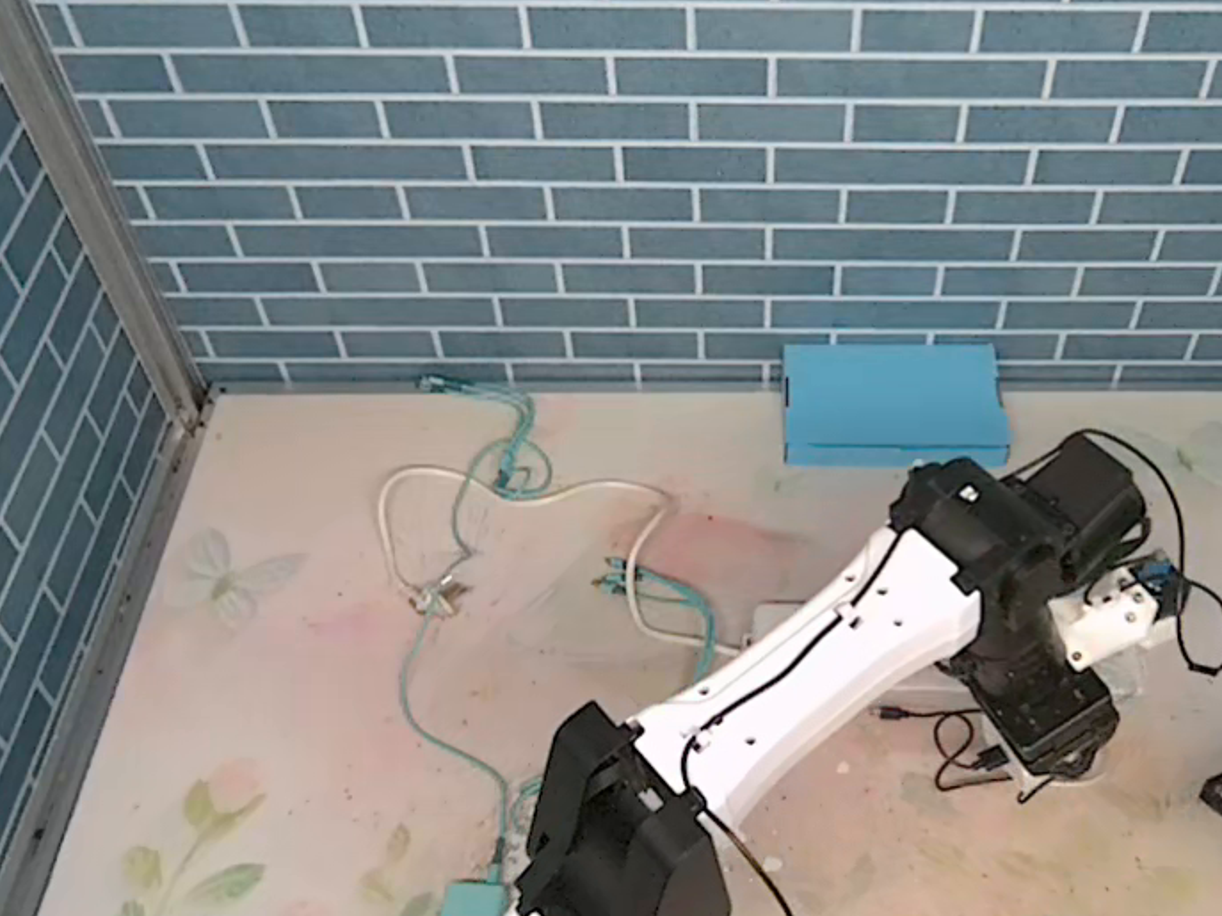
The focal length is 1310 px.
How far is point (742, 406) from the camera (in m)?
1.23
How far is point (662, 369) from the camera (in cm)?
126.7
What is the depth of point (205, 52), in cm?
100.9
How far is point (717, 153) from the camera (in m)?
1.08
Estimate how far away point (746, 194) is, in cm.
110.8
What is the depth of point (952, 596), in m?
0.64
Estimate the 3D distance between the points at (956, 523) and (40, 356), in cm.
78.6
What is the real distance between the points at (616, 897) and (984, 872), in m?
0.41
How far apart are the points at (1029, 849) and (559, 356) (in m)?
0.63
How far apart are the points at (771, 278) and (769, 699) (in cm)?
64.1
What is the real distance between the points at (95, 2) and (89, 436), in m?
0.36
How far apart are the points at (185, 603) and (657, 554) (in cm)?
39.4
